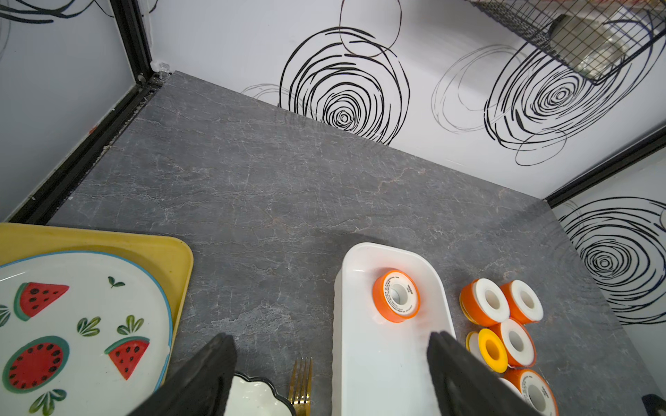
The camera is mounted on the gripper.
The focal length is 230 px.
The roll near (484, 304) - right of the hand or not? Answer yes or no. yes
Figure out the distance from the fingertips to the gold fork. Report lengths in cm. around 24 cm
How far does the arm still need to advance before the fingertips are even with the roll near (484, 304), in cm? around 22 cm
